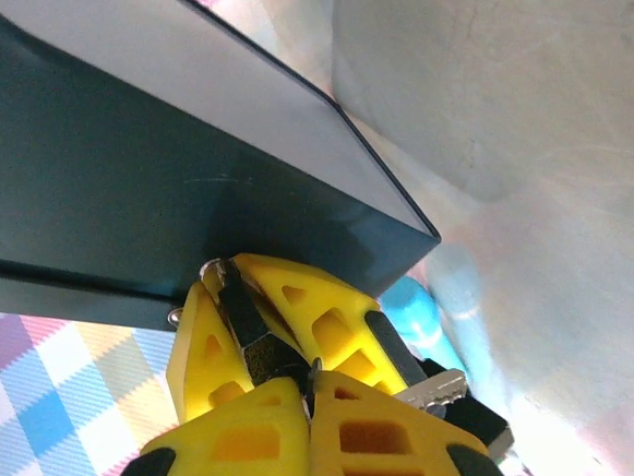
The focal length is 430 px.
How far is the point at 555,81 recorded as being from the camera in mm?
86

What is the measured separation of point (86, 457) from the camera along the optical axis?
687mm

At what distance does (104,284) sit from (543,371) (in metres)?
0.212

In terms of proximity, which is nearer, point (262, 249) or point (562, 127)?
point (562, 127)

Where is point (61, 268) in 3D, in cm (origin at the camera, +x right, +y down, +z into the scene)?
(-6.3, 0.7, 10.2)

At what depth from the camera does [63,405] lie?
2.342 ft

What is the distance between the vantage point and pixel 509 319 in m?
0.218

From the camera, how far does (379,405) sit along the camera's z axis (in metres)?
0.074

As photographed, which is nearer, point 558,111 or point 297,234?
point 558,111

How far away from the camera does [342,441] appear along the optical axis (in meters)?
0.070

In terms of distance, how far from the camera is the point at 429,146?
0.547 feet

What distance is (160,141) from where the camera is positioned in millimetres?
89

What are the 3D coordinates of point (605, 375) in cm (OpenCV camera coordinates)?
(10.2, 4.9, 15.5)

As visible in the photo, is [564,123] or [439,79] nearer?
[564,123]

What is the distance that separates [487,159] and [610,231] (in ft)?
0.137

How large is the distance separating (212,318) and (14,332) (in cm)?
83.6

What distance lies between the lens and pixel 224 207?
4.28 inches

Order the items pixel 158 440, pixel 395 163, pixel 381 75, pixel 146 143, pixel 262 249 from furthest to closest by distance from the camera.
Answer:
pixel 395 163, pixel 381 75, pixel 262 249, pixel 146 143, pixel 158 440

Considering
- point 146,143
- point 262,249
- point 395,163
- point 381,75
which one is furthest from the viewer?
point 395,163

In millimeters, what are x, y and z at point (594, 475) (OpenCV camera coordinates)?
(168, 144, 266)

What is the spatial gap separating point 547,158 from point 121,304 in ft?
0.381

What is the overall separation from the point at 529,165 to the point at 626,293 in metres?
0.040

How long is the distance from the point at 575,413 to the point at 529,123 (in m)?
0.182
